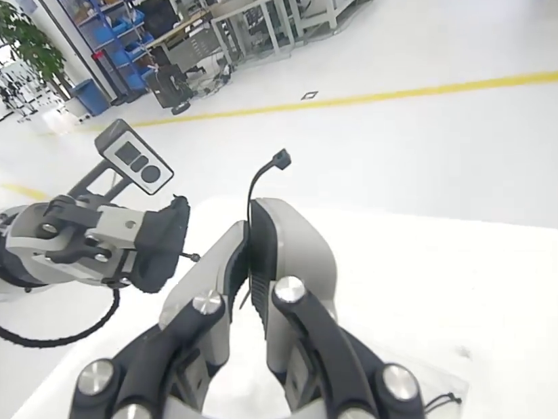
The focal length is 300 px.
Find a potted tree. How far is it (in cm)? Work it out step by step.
Location: (15, 28)
Opposite edges: (22, 59), (46, 35)
Apparent span = √((46 − 22)² + (59 − 35)²) = 34 px
True span ≈ 51.8 cm
Distance = focal length × true span ÷ apparent span = 300 × 51.8 ÷ 34 = 457.1 cm
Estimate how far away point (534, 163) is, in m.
1.22
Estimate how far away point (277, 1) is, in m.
3.36
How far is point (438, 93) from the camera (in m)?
1.82
